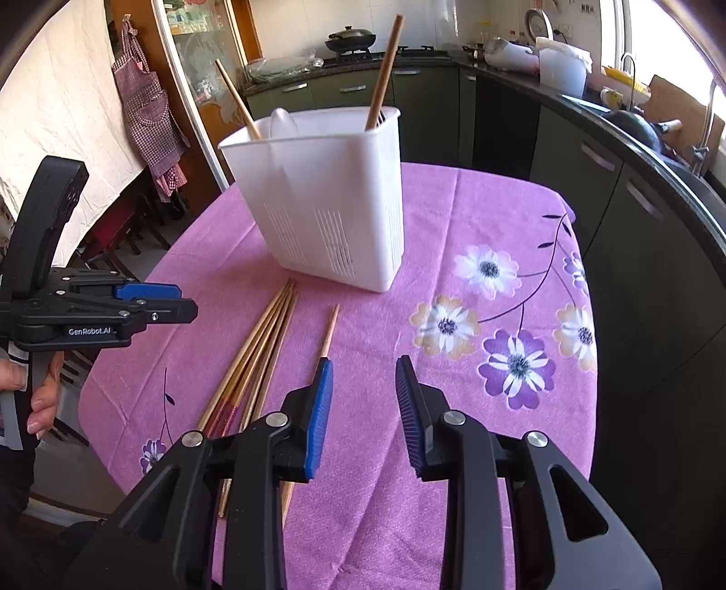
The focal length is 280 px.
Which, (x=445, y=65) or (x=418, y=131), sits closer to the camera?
(x=445, y=65)

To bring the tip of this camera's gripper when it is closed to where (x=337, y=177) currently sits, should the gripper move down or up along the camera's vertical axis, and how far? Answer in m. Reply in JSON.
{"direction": "up", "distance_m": 0.116}

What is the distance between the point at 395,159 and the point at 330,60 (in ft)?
6.23

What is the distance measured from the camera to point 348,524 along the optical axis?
15.0 cm

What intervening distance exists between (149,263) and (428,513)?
223.5cm

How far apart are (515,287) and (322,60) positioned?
1786mm

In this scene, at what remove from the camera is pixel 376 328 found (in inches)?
9.64

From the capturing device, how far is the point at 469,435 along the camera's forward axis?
0.07 metres

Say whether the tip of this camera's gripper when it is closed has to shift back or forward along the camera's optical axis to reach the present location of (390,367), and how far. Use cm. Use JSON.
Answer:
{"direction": "forward", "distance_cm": 9.2}

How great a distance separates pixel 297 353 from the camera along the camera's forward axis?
0.24 meters

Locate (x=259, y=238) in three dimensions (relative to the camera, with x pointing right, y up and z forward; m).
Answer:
(-0.136, 0.082, 0.352)

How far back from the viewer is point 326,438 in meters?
0.19

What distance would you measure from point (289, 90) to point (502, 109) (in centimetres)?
116.7

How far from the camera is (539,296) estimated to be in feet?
0.78

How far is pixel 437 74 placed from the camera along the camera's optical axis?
3.846 feet

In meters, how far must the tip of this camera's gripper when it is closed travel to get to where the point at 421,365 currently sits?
0.10

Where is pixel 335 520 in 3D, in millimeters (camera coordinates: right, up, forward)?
(-18, -157, 153)

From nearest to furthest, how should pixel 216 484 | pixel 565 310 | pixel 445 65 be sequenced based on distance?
pixel 216 484
pixel 565 310
pixel 445 65

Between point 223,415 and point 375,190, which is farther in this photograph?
point 223,415

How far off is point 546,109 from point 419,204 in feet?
2.31

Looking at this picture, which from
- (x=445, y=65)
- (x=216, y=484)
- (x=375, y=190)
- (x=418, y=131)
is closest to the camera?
(x=216, y=484)

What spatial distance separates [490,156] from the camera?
1.13m

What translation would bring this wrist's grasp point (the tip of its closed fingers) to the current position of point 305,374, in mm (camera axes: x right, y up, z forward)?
(-47, -27, 98)

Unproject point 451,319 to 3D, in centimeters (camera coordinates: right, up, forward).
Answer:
(8.0, -1.8, 23.9)

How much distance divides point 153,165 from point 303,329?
130.0 cm

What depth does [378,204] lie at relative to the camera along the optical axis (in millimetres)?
184

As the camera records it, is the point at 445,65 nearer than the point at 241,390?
No
